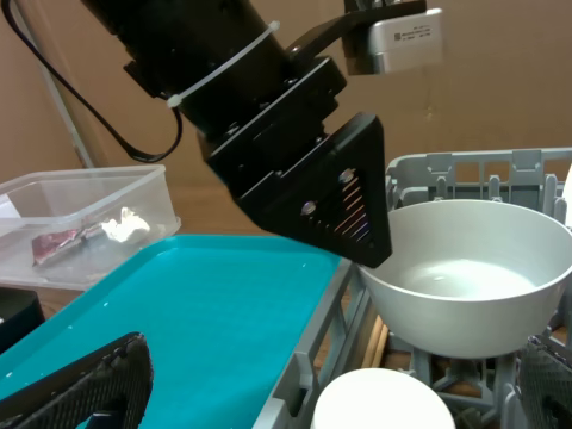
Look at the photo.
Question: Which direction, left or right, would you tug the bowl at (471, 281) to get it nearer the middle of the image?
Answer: left

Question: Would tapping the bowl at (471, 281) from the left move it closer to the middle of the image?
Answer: no

